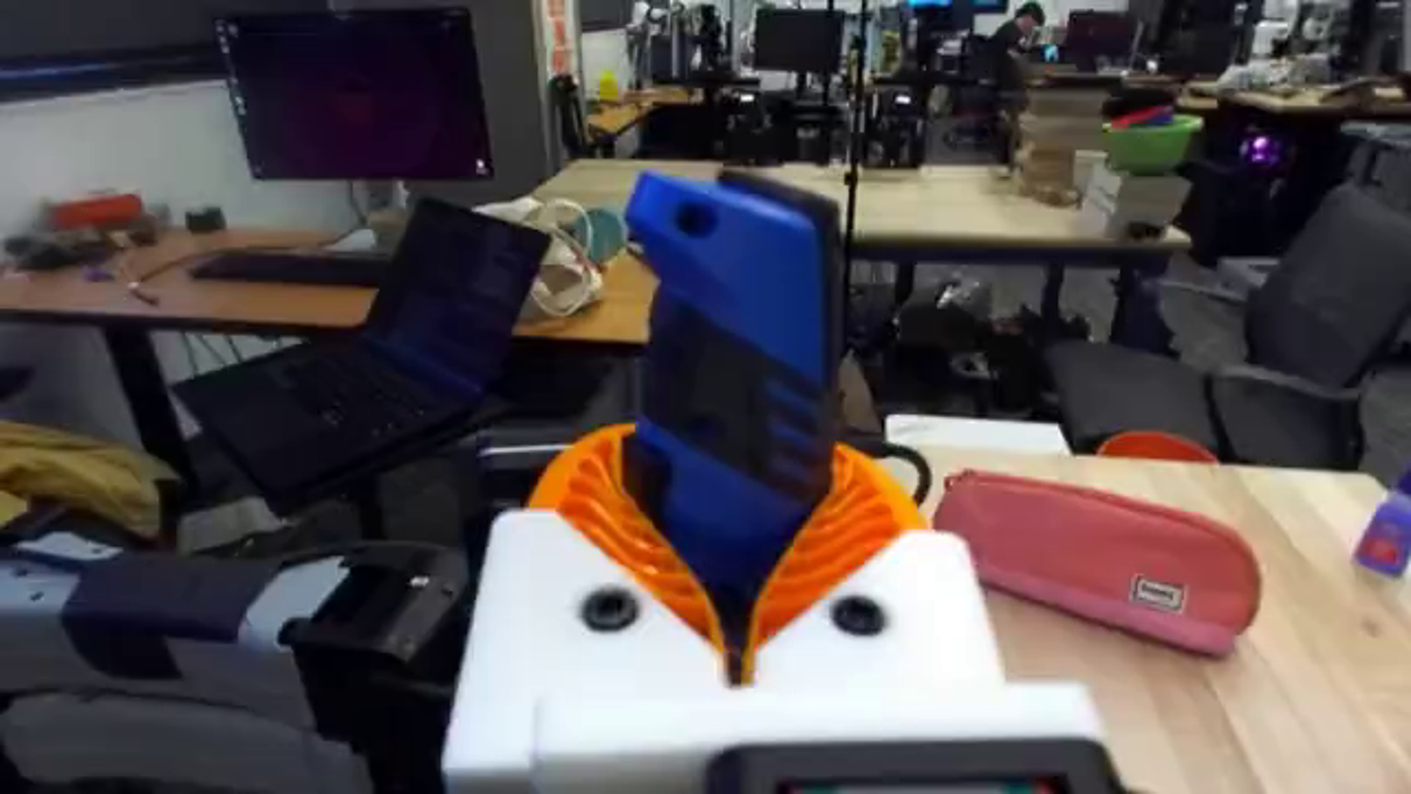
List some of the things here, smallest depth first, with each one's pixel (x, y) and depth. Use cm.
pink pencil case: [1187, 581]; 60.5 cm
black laptop: [300, 422]; 84.4 cm
black keyboard: [342, 389]; 90.6 cm
yellow cloth: [113, 484]; 136.3 cm
black keyboard: [342, 270]; 146.6 cm
black office chair: [1339, 296]; 152.8 cm
black computer monitor: [378, 93]; 159.3 cm
green plastic basket: [1151, 148]; 199.1 cm
cardboard box stack: [1054, 124]; 239.8 cm
black office chair: [578, 140]; 323.4 cm
black computer monitor: [792, 40]; 437.1 cm
black computer monitor: [1191, 51]; 481.3 cm
black computer monitor: [1090, 36]; 491.9 cm
black office chair: [975, 102]; 511.3 cm

